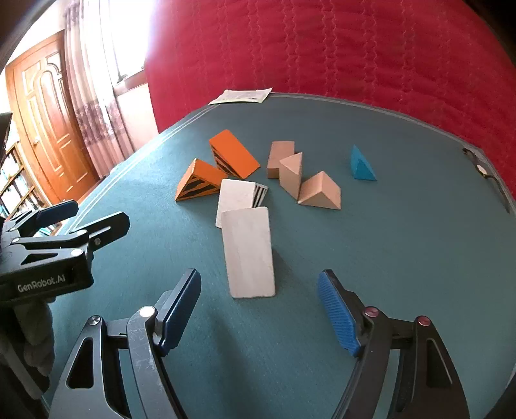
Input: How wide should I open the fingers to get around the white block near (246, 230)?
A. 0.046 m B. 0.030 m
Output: B.
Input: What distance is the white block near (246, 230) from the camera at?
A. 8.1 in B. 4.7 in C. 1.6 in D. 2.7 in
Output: B.
